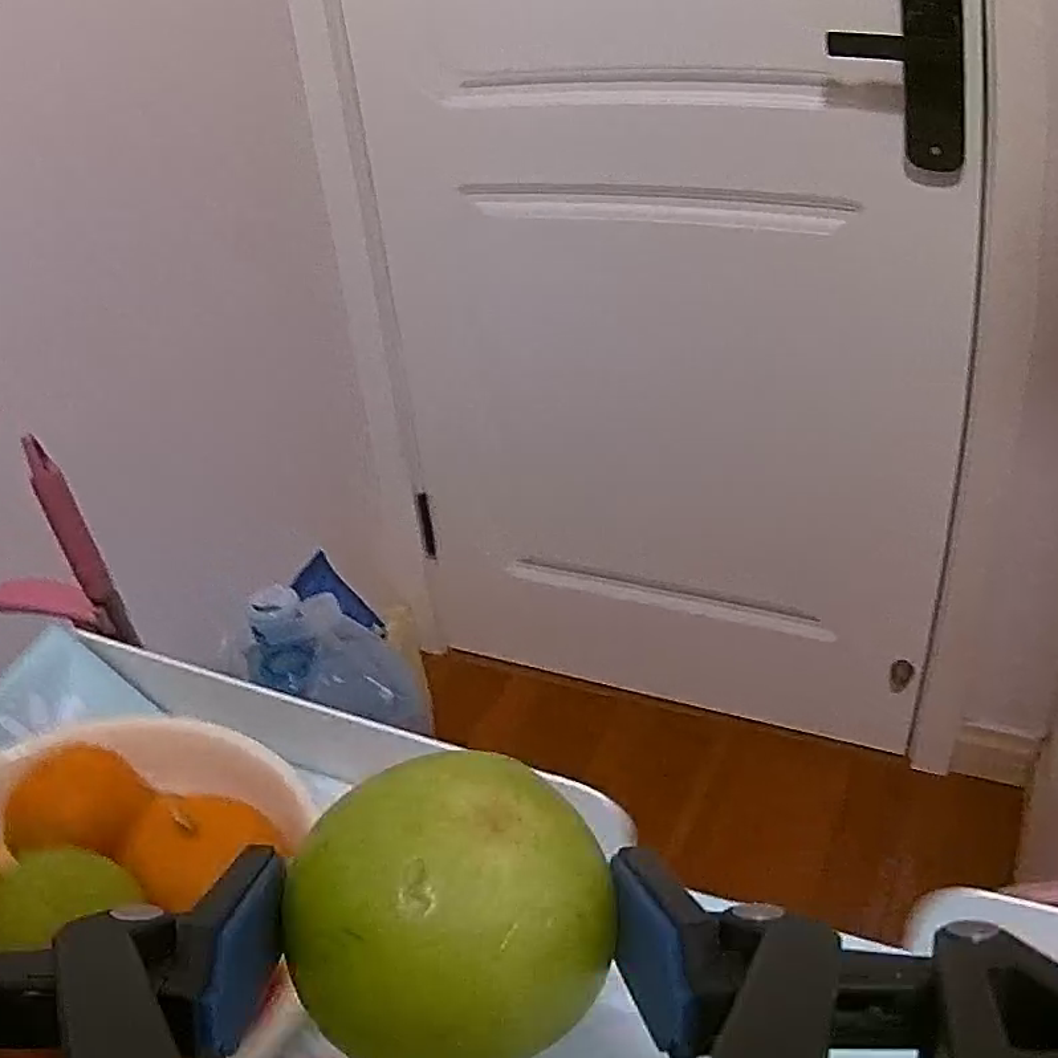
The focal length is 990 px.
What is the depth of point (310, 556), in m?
1.43
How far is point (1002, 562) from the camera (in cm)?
109.1
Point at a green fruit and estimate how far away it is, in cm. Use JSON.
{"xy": [451, 908], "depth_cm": 12.0}
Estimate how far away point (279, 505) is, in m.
1.34
